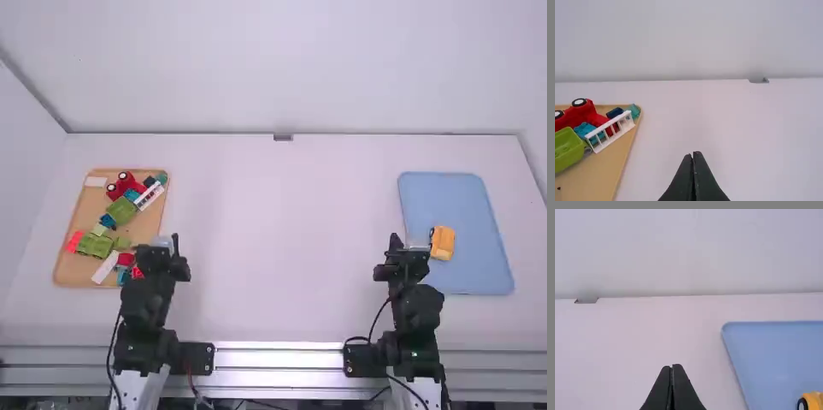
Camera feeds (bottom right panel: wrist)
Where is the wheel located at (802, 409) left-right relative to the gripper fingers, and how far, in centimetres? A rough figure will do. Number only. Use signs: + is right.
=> 18
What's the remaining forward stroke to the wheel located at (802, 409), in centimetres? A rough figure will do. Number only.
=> 10
